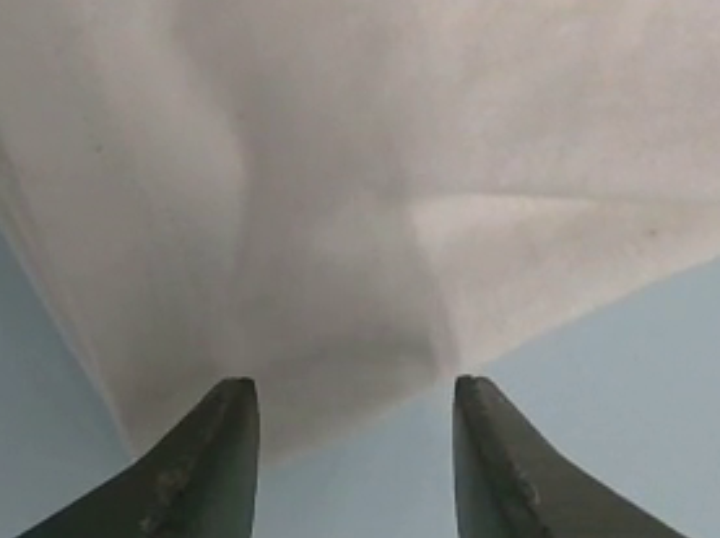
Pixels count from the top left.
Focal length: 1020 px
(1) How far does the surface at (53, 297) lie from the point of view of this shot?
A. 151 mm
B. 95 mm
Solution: A. 151 mm
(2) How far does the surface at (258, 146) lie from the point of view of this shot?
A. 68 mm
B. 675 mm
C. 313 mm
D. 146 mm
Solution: D. 146 mm
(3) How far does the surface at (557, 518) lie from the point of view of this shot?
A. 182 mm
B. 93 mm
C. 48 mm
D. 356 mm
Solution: B. 93 mm
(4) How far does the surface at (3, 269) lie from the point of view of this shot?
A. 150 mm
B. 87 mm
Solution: A. 150 mm
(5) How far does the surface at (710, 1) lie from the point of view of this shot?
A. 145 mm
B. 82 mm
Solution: A. 145 mm
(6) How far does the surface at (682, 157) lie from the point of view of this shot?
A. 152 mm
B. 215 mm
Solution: A. 152 mm
